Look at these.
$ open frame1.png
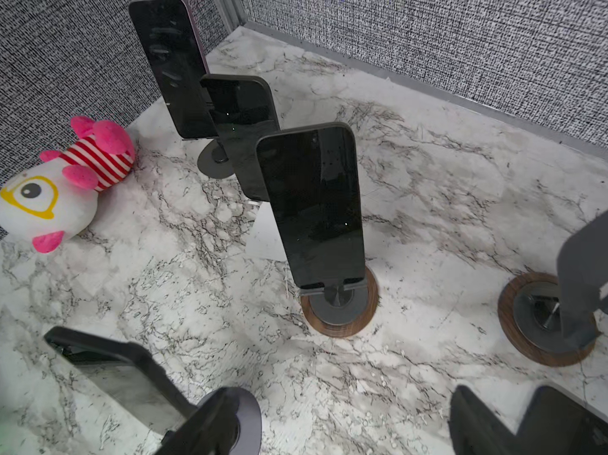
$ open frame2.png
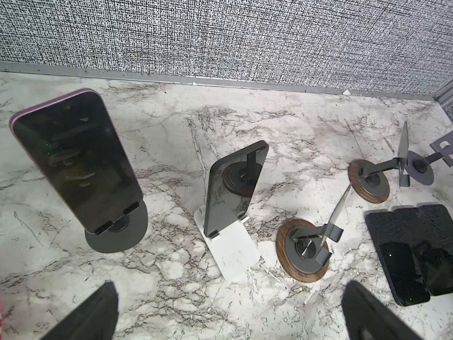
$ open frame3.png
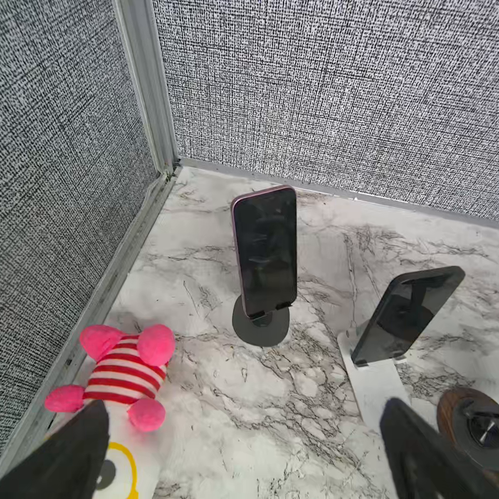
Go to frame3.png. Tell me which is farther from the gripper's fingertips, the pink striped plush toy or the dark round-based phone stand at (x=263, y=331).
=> The dark round-based phone stand
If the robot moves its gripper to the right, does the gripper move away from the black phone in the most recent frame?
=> No
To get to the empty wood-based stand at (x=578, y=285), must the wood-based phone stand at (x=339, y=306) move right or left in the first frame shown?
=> Right
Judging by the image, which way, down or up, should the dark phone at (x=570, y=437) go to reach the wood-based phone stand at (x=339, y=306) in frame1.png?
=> Up
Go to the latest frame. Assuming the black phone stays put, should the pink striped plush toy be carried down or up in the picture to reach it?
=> Up
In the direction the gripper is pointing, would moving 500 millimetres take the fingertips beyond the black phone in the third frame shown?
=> Yes
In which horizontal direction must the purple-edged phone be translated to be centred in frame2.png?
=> Right
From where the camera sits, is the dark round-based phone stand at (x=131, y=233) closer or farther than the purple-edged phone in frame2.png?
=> Farther
